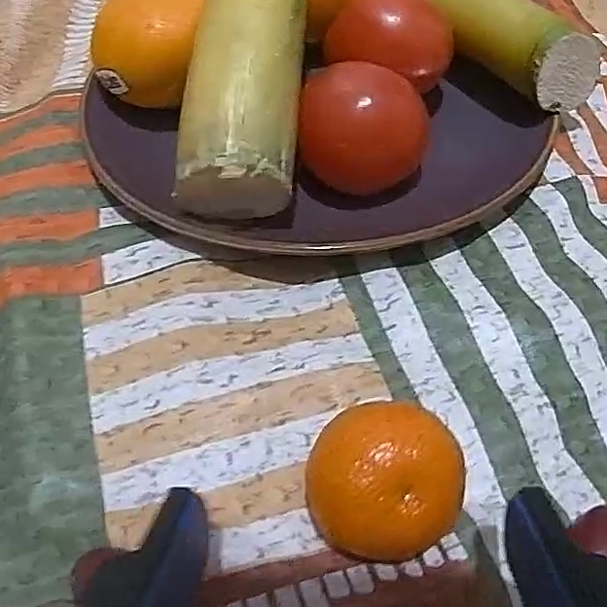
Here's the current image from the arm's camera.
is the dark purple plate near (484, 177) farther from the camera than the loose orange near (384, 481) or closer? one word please farther
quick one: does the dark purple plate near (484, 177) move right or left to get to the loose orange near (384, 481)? left
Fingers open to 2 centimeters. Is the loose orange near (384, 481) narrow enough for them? no
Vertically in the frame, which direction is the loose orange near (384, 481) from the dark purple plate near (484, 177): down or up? down
